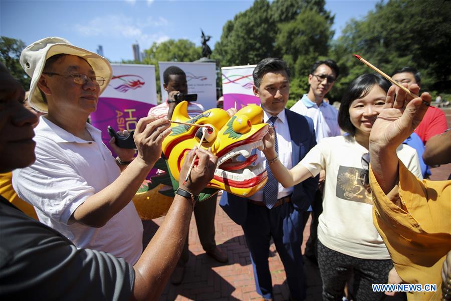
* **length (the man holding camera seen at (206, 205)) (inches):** 56.5
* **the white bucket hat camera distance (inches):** 29.0
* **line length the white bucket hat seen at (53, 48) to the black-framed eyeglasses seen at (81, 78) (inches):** 4.1
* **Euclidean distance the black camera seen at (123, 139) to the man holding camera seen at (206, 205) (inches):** 31.2
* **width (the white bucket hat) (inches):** 10.2
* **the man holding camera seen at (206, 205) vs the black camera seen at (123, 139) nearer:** black camera
